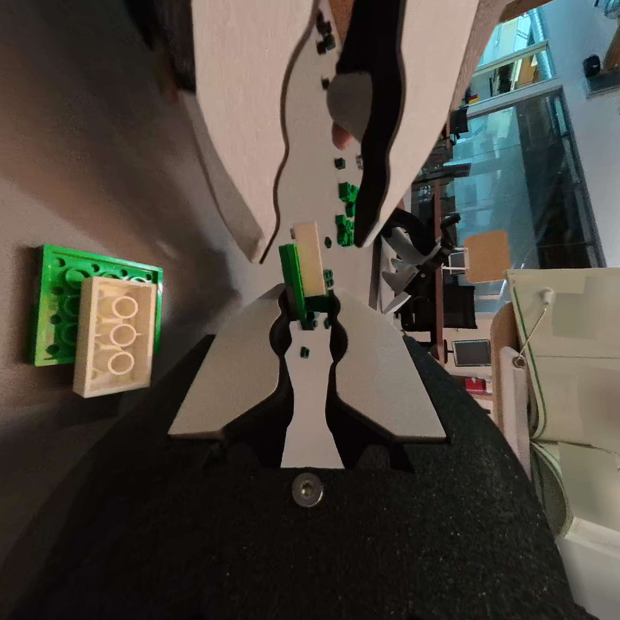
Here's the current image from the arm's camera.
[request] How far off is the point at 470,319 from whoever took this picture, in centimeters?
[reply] approximately 246.2 cm
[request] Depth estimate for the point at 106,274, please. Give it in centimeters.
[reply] approximately 8.0 cm
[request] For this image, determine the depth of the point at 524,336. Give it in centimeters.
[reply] approximately 28.4 cm
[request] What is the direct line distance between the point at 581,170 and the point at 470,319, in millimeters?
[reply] approximately 3068 mm
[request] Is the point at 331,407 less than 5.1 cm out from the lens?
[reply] no
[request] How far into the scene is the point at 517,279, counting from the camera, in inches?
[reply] approximately 12.1 in
